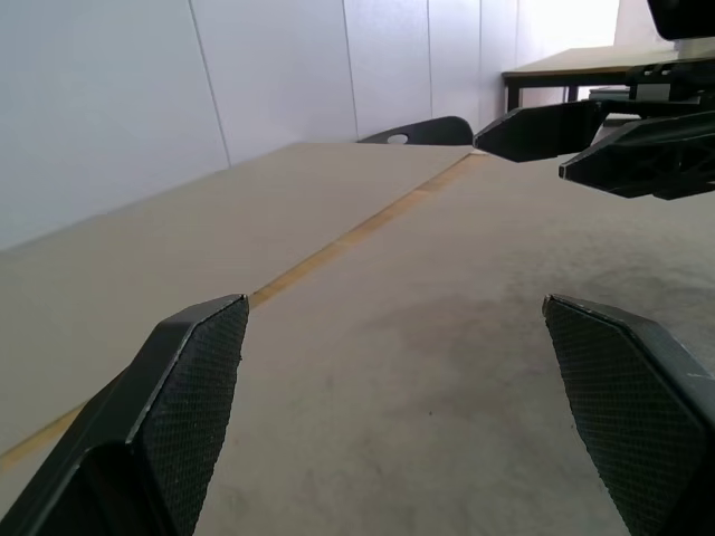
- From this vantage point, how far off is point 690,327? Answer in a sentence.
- Relative to the camera, point 690,327 sits at a depth of 21.8 centimetres.
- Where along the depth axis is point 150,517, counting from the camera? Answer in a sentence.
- Point 150,517 lies at roughly 6.2 centimetres from the camera.
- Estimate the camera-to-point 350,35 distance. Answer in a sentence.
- The z-distance from the camera to point 350,35 is 93.0 centimetres.
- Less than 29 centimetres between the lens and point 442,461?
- yes
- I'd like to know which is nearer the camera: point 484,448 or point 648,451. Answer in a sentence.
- Point 484,448 and point 648,451 differ in depth, and the closer of them is point 648,451.
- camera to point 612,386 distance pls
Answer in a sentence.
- Point 612,386 lies at roughly 7.7 centimetres from the camera.
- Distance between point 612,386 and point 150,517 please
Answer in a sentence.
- Measured point to point, point 612,386 and point 150,517 are 7.8 centimetres apart.
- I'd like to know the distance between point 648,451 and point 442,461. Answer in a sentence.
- The straight-line distance between point 648,451 and point 442,461 is 11.5 centimetres.
